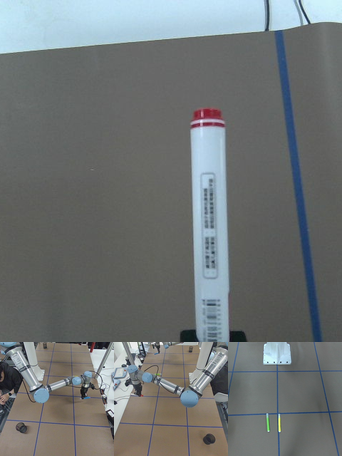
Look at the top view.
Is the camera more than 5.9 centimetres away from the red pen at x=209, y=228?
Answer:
yes
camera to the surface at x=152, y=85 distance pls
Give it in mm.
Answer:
approx. 443 millimetres
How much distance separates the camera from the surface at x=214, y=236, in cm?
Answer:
approx. 13 centimetres
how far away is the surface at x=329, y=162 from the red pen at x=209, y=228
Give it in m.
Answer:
approx. 0.33 metres
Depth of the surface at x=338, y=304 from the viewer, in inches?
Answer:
approx. 15 inches
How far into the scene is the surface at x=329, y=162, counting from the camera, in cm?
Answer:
approx. 41 centimetres
